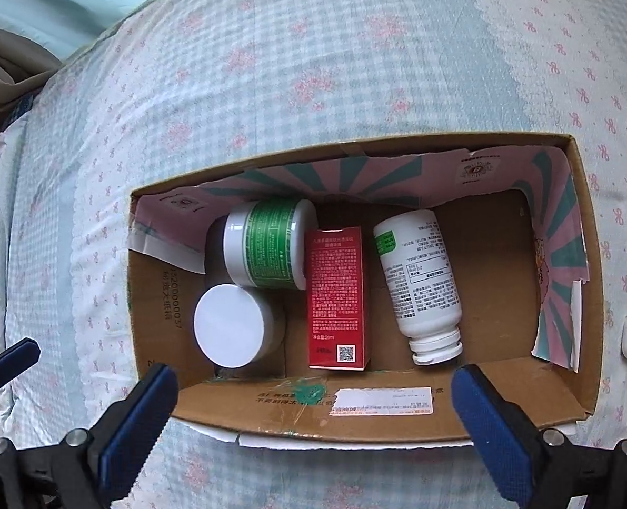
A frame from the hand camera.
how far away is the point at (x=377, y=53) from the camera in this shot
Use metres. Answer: Estimated at 0.275 m.
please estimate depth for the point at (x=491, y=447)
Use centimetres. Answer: It's 7.2 cm away.
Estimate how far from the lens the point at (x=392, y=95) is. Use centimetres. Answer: I'd estimate 26.6 cm.
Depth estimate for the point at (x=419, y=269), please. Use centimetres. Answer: Maybe 20.7 cm.
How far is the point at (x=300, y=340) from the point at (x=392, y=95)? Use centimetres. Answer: It's about 23.8 cm.
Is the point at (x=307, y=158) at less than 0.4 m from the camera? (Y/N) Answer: Y
